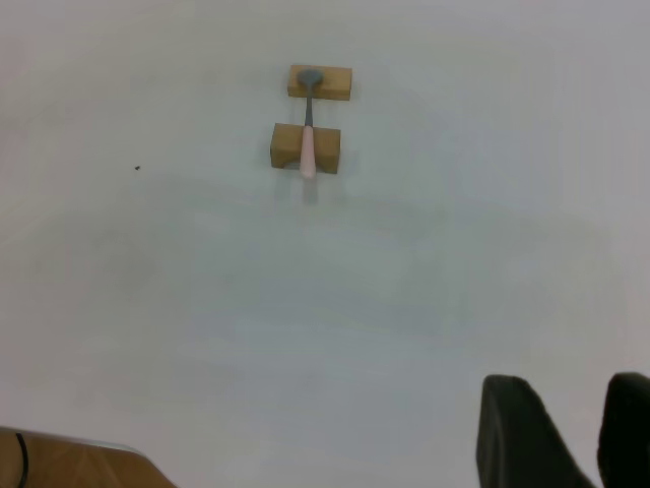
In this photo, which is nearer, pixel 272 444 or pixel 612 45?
pixel 272 444

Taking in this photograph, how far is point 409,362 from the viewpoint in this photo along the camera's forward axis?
408mm

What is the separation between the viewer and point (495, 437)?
4.16 inches

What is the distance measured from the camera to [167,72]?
0.52 meters

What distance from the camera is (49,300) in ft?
1.40

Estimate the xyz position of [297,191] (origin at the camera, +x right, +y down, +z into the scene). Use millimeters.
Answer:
(-18, -45, 471)

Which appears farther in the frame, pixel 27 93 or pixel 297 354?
pixel 27 93

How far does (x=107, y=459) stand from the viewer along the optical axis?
0.38 m

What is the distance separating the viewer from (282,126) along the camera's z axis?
0.47 meters

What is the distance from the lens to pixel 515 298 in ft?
1.42

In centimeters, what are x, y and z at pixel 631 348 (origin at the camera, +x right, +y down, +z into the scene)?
(20.9, 6.6, 41.8)

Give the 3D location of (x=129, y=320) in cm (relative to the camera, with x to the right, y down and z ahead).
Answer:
(-12.9, 4.8, 42.0)

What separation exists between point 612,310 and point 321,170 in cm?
23.1

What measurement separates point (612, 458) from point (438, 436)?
0.27 m

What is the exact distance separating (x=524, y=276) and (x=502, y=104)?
0.16 m

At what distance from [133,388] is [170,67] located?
0.903ft

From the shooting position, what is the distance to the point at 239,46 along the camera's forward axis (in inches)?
21.19

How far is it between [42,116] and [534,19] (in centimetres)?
43.2

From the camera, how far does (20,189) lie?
1.530ft
